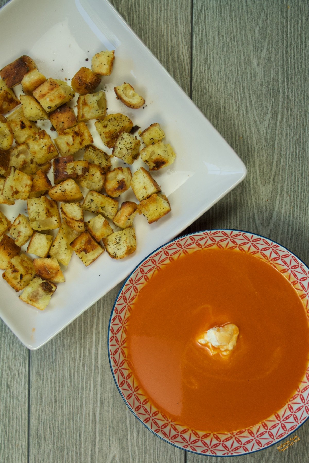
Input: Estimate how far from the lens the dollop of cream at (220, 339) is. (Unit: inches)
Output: 13.0
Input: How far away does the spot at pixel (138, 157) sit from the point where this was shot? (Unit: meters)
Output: 0.359
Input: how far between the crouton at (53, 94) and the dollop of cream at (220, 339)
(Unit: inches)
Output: 8.1
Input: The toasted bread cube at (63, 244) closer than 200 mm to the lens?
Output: No
